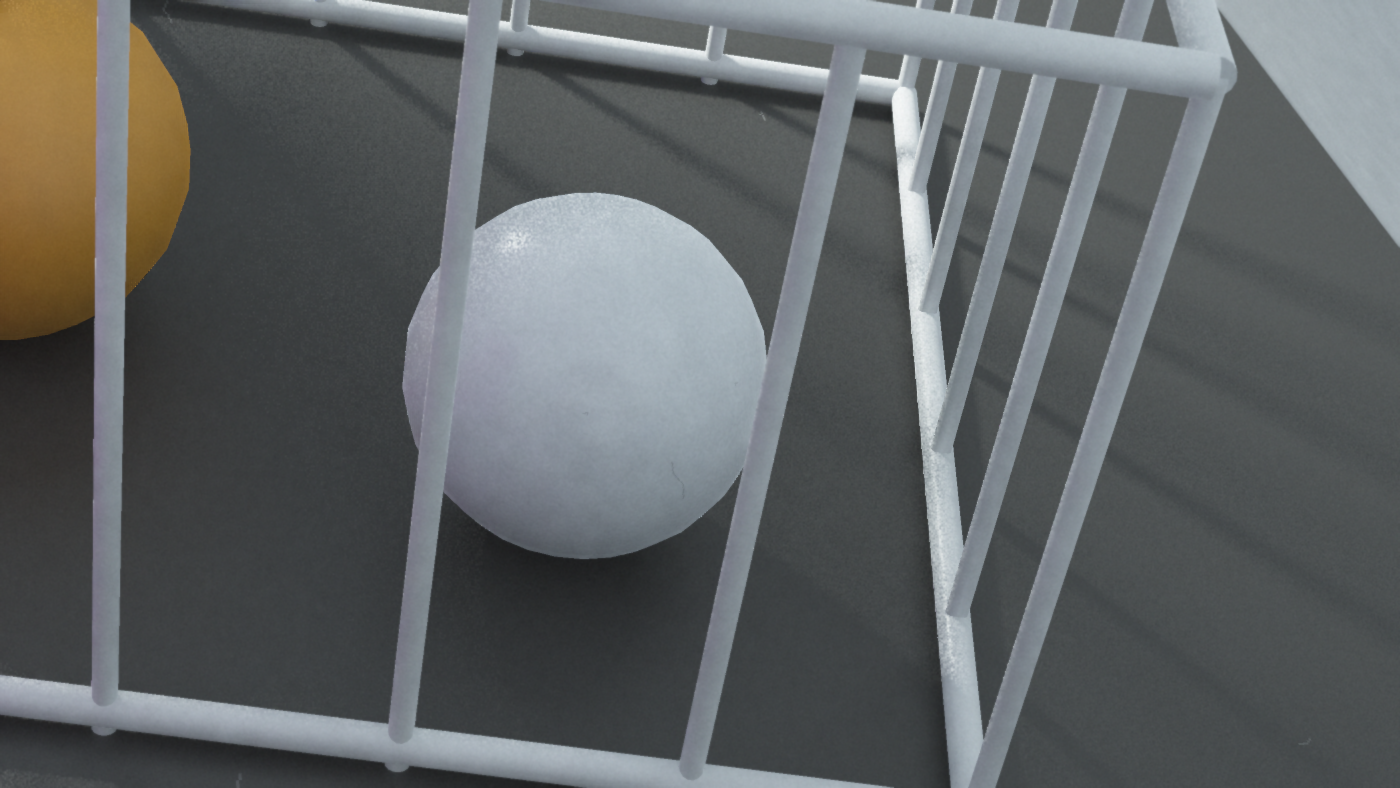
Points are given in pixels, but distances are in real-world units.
Input: How far from the spot at (x=553, y=400) is the spot at (x=1031, y=416)? Reply in plain English.
Output: distance from the spot at (x=1031, y=416) to the spot at (x=553, y=400) is roughly 13 centimetres
Input: How far is the spot at (x=1285, y=86) from where the picture was taken? Reply in plain English.
Output: From the lens, the spot at (x=1285, y=86) is about 265 centimetres away.
Input: Guess how far the ball at pixel (x=594, y=376) is from the lens. Reply in plain English.
Output: The ball at pixel (x=594, y=376) has a depth from the camera of 39 centimetres.
Input: Measure the straight-line distance from the spot at (x=274, y=745) to the ball at pixel (x=594, y=376). Reply in plain English.
Output: The spot at (x=274, y=745) and the ball at pixel (x=594, y=376) are 8 centimetres apart.
Input: depth check: the spot at (x=1031, y=416) beyond the spot at (x=974, y=679)? Answer yes or no.
Output: yes
Input: The spot at (x=274, y=745) closer than the spot at (x=51, y=406)? Answer yes or no.
Output: yes
